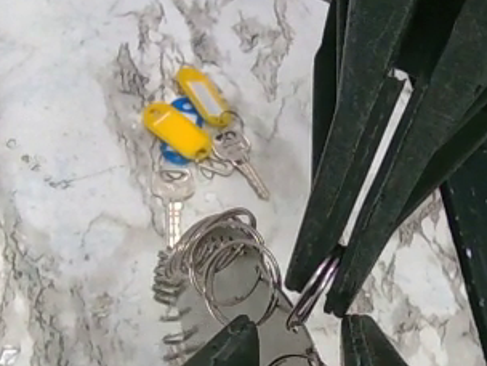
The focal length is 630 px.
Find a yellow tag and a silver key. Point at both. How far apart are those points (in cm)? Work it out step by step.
Yellow tag: pixel (160, 117), depth ≈ 38.5 cm
Silver key: pixel (233, 146), depth ≈ 39.8 cm
Offset across the image ≈ 4.5 cm
Depth offset = 39.8 − 38.5 = 1.3 cm
Straight-line distance = √(offset across the image² + depth offset²) = √(4.5² + 1.3²) = 4.7 cm
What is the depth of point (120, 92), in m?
0.39
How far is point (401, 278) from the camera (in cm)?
40.6
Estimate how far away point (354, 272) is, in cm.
13.8
